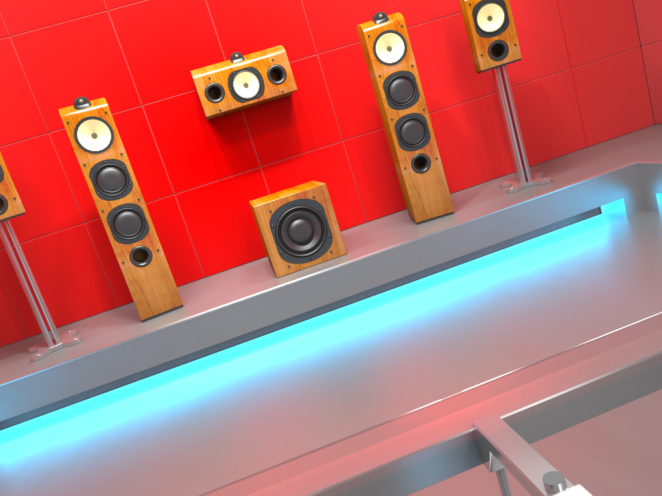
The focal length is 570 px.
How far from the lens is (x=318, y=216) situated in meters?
2.73

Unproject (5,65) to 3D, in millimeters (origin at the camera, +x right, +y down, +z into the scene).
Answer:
(-1653, -928, 2912)

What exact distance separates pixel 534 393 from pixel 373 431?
98 millimetres

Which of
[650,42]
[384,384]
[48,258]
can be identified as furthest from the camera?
[650,42]

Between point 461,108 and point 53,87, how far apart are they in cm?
227

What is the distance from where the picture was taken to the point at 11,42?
290 cm

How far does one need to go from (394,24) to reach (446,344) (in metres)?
1.57

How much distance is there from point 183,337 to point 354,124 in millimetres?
1573

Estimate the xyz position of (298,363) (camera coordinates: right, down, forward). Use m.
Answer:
(-0.13, 0.47, 2.31)

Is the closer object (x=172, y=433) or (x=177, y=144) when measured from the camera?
(x=172, y=433)

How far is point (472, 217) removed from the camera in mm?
2716

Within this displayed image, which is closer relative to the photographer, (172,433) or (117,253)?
(172,433)

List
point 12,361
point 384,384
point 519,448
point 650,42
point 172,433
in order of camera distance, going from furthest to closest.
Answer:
1. point 650,42
2. point 12,361
3. point 172,433
4. point 384,384
5. point 519,448

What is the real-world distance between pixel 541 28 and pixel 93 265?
2948 millimetres

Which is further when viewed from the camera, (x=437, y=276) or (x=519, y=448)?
(x=437, y=276)

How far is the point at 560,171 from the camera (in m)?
3.16

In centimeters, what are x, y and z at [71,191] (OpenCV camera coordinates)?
(-139, -30, 307)

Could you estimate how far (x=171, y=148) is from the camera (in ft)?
10.3

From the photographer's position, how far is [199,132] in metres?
3.15

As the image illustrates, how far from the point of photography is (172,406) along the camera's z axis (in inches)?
89.6

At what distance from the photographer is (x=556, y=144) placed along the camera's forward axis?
3.58 metres

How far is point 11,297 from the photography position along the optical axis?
122 inches

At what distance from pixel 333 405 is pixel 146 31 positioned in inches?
87.9
